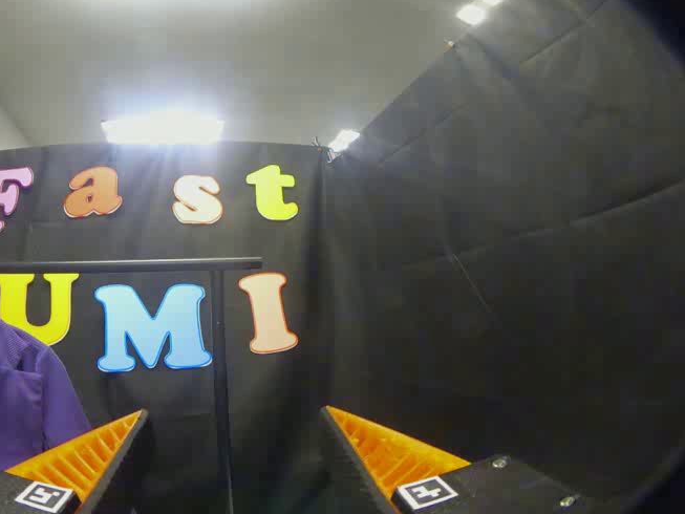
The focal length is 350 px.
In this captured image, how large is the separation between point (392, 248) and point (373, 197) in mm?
211

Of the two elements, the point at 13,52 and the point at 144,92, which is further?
the point at 144,92

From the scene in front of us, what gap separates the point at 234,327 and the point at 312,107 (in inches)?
96.75

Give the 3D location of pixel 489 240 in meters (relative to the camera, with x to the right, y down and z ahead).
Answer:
(0.325, -0.039, 0.684)

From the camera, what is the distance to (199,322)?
36.16 inches

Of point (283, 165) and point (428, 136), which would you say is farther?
point (283, 165)

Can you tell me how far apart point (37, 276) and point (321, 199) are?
1.068 m

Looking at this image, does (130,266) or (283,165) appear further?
(283,165)

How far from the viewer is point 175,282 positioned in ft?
3.060

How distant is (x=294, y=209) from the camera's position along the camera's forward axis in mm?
1217

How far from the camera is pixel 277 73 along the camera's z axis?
2211 mm

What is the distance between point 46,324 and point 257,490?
2.992 feet

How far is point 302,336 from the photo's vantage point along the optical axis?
104.7 centimetres

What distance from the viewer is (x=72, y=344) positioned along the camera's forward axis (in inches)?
28.10

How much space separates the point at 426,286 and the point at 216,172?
0.873 metres

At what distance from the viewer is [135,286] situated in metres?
0.870

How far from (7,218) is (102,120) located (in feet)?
6.824

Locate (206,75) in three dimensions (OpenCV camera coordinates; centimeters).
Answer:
(-90.1, -157.5, 203.6)

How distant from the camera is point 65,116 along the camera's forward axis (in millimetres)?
1918

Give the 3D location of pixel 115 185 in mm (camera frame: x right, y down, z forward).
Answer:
(-784, -304, 971)

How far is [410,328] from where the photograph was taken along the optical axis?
2.778ft

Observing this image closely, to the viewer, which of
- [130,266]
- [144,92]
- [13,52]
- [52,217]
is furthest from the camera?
[144,92]

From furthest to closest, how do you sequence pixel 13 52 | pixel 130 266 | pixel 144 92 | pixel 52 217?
1. pixel 144 92
2. pixel 13 52
3. pixel 52 217
4. pixel 130 266
